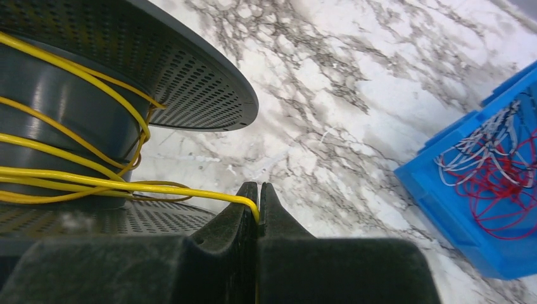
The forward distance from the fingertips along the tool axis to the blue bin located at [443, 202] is 2.8 inches.
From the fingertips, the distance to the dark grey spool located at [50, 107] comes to 3.9 inches.
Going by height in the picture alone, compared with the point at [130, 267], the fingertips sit higher.
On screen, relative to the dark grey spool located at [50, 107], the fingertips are lower.
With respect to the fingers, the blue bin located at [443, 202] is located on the right.
